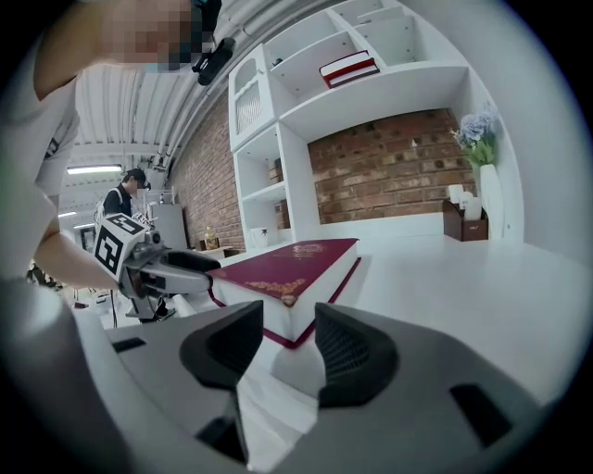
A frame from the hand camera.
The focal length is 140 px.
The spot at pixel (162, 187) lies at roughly 116 inches from the camera.
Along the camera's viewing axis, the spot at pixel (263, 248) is 25 inches out.
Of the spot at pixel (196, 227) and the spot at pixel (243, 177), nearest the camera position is the spot at pixel (243, 177).
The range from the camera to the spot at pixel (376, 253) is 13 inches.
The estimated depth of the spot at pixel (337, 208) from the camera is 26 inches.
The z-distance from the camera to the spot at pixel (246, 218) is 25 inches.
